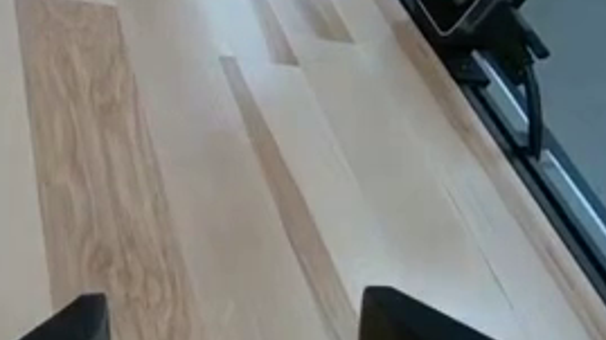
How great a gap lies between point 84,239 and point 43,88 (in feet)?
0.239

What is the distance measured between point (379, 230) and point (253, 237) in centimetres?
5.9

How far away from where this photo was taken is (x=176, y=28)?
0.337 m

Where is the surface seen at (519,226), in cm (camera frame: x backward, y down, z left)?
(-34.6, 2.6, -9.4)

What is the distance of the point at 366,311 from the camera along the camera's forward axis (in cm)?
10.7

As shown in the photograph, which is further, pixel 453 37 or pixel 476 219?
pixel 453 37

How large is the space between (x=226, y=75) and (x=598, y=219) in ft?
0.629

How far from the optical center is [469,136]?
15.02 inches

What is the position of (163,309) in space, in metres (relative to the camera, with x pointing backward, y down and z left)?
(-0.224, 0.044, 0.044)

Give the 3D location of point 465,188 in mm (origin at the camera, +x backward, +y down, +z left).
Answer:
(-349, 9, -72)

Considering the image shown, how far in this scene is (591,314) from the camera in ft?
1.061

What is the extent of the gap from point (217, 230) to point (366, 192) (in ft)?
0.258

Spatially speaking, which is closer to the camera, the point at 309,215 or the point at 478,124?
the point at 309,215

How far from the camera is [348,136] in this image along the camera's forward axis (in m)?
0.336

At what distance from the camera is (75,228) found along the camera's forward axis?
23.0 centimetres

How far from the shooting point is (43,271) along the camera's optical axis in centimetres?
21.3

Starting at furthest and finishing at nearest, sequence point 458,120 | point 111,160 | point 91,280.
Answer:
point 458,120 → point 111,160 → point 91,280

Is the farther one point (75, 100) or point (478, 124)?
point (478, 124)

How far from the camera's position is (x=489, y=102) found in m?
0.408

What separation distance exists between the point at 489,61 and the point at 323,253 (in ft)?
0.652

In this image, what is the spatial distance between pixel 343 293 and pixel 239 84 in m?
0.111

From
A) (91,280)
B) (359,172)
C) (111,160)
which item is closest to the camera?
(91,280)

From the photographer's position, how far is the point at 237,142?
11.73 inches
